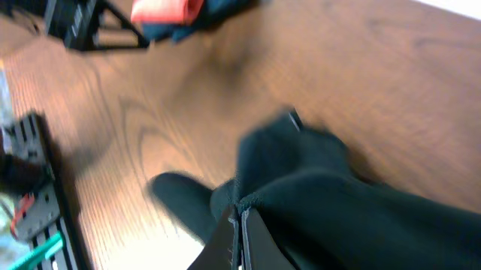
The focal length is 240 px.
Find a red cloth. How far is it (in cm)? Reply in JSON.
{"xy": [161, 14], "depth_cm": 49.5}
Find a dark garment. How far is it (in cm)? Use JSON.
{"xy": [162, 29], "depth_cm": 53.5}
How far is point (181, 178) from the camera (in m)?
0.384
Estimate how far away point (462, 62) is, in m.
0.376
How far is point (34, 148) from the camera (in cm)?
47.3
